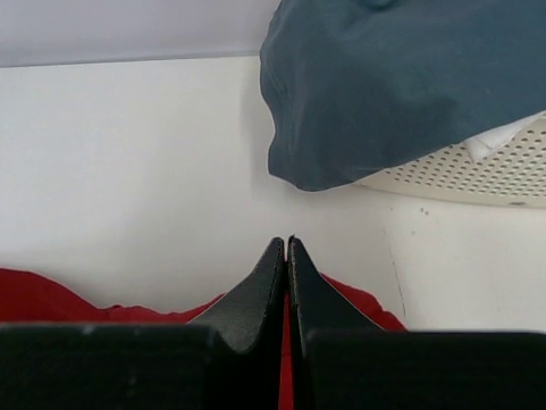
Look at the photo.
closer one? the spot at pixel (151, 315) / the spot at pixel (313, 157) The spot at pixel (313, 157)
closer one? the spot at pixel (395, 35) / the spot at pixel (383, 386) The spot at pixel (383, 386)
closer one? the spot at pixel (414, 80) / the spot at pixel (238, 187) The spot at pixel (414, 80)
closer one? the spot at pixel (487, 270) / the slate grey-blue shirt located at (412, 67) The slate grey-blue shirt located at (412, 67)
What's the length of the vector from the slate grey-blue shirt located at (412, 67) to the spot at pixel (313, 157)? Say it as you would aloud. Ten centimetres
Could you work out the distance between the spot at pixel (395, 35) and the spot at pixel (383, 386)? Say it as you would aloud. Twenty-nine centimetres
